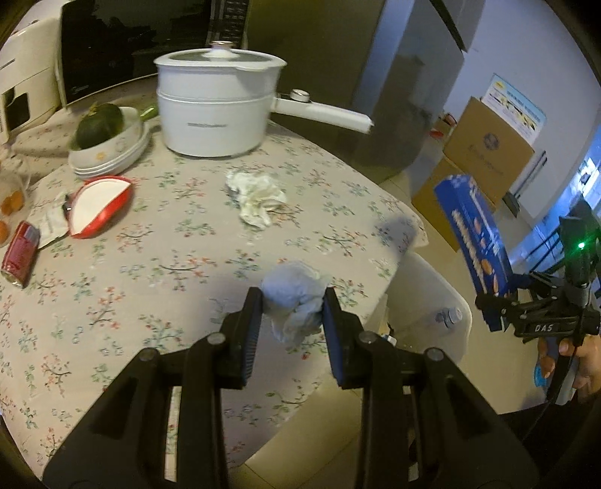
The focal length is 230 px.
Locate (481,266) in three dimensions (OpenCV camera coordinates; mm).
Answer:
(188, 29, 169)

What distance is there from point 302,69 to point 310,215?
497 mm

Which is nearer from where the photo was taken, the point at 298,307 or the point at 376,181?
the point at 298,307

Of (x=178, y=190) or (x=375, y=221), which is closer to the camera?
(x=178, y=190)

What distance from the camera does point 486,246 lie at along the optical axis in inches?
6.64

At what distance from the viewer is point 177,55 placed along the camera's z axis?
0.285 meters

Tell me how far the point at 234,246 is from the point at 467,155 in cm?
93.2

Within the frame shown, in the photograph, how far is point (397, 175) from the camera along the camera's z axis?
1127 mm

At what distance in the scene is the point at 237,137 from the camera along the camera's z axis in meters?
0.358

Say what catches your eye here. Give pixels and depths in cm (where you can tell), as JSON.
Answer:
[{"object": "green squash", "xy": [99, 126]}, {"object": "red-and-white dish", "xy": [99, 205], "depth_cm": 26.4}, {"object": "crumpled white tissue", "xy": [295, 301], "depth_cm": 11.5}, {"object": "red can", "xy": [19, 253]}, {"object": "long handle", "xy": [325, 115], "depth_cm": 40.0}, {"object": "empty wrapper", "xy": [51, 223]}]

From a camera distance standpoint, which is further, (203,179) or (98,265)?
(203,179)

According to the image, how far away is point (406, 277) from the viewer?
0.434 m

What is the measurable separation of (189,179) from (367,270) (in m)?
0.301

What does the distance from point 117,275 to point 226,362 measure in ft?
0.775

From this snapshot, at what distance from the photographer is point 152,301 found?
0.692 ft

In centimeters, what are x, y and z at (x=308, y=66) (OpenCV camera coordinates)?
(5.1, -48.0, 52.1)

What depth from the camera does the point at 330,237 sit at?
1.049 feet

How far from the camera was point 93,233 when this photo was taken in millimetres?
237
